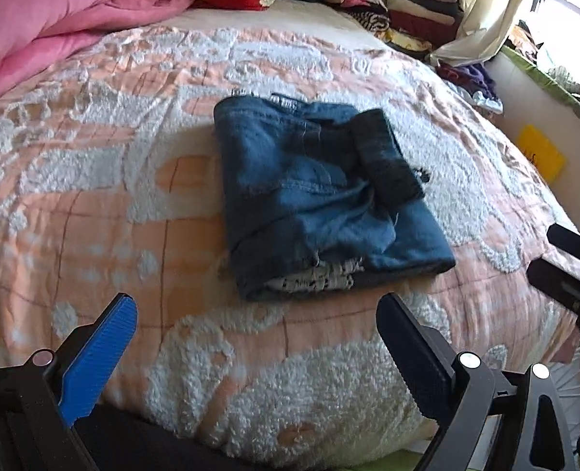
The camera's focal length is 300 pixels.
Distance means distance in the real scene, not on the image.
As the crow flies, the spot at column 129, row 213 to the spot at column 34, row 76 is forty-seven centimetres.
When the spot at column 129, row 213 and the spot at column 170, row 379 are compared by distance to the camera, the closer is the spot at column 170, row 379.
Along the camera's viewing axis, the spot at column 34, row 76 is thirty-four centimetres out.
